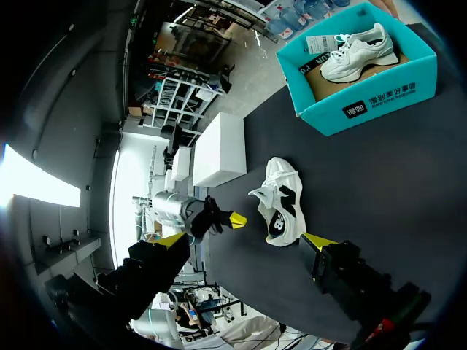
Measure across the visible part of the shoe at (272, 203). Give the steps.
True size ≈ 14.0 cm
Opposite edges: (257, 209), (300, 193)
Size in the image = √((300 − 257)² + (209 − 193)²) = 46 px
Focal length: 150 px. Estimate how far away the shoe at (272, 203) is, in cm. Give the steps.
Depth = focal length × true size ÷ size in the image = 150 × 14.0 ÷ 46 = 45.7 cm
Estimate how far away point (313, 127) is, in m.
0.435
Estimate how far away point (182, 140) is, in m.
3.971
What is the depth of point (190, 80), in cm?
266.3
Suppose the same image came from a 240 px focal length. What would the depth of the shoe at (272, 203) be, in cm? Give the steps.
Depth = focal length × true size ÷ size in the image = 240 × 14.0 ÷ 46 = 73.0 cm
